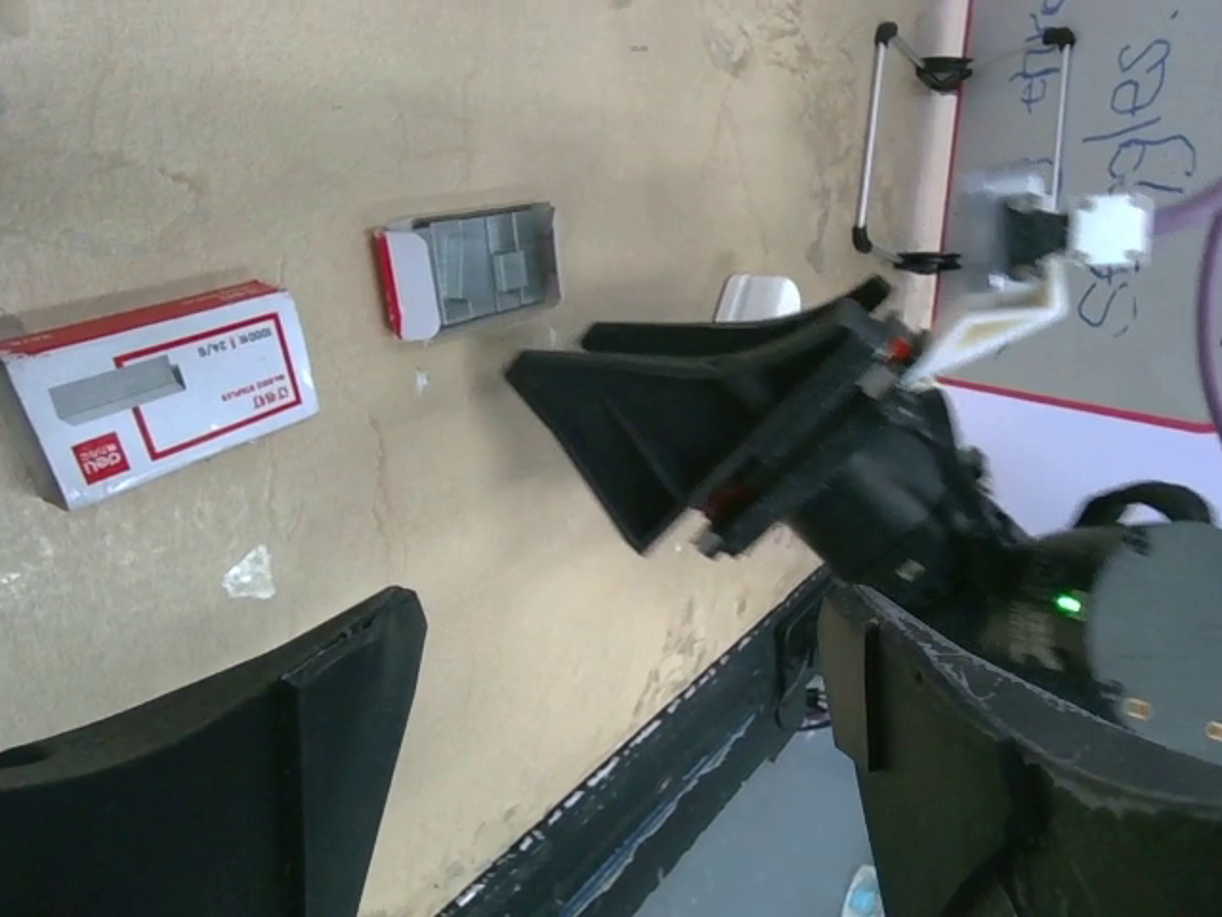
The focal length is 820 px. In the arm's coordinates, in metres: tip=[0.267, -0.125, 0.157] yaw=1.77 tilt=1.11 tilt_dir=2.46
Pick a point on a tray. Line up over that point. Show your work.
Tray: pixel (468, 268)
Where the gripper would land: (195, 489)
Gap right in the picture ≈ 0.094 m
Gap up in the picture ≈ 0.062 m
Picture right, in the arm's axes = (cos(yaw), sin(yaw)) = (cos(1.77), sin(1.77)) = (-0.198, 0.980)
Picture up, in the arm's axes = (-sin(yaw), cos(yaw)) = (-0.980, -0.198)
Move = gap right * picture right + gap up * picture up = 0.094 * (-0.198, 0.980) + 0.062 * (-0.980, -0.198) = (-0.079, 0.080) m
New position = tip + move = (0.267, -0.125) + (-0.079, 0.080) = (0.188, -0.045) m
Distance to move = sqrt((-0.079)^2 + 0.080^2) = 0.112 m
Lined up before the move (within 0.02 m)? 0.112 >= 0.02, so no
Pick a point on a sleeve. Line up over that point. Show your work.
Sleeve: pixel (409, 285)
Where the gripper would land: (195, 489)
Gap right in the picture ≈ 0.067 m
Gap up in the picture ≈ 0.056 m
Picture right, in the arm's axes = (cos(yaw), sin(yaw)) = (cos(1.77), sin(1.77)) = (-0.198, 0.980)
Picture up, in the arm's axes = (-sin(yaw), cos(yaw)) = (-0.980, -0.198)
Move = gap right * picture right + gap up * picture up = 0.067 * (-0.198, 0.980) + 0.056 * (-0.980, -0.198) = (-0.068, 0.055) m
New position = tip + move = (0.267, -0.125) + (-0.068, 0.055) = (0.199, -0.070) m
Distance to move = sqrt((-0.068)^2 + 0.055^2) = 0.087 m
Lined up before the move (within 0.02 m)? 0.087 >= 0.02, so no
